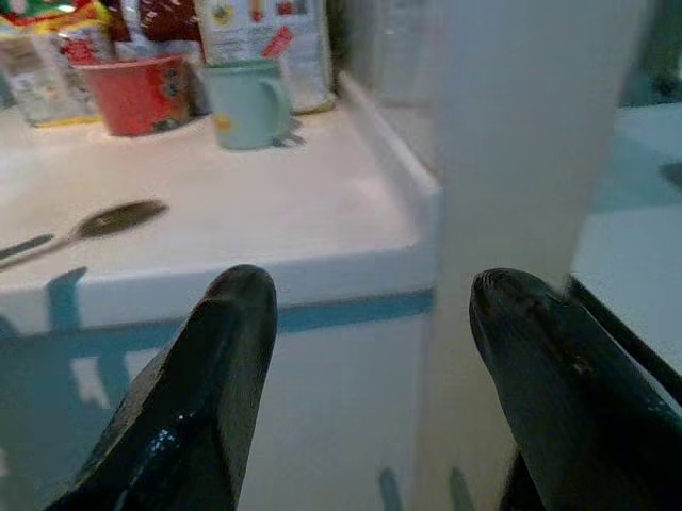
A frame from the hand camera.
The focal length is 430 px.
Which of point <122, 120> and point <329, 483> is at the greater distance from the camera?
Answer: point <122, 120>
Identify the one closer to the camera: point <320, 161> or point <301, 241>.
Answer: point <301, 241>
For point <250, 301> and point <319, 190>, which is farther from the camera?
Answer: point <319, 190>
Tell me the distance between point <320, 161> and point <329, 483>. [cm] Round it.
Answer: 31
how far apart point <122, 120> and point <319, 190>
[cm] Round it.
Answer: 32
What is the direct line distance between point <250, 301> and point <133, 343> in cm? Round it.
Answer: 25
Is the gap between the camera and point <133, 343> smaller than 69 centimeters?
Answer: yep
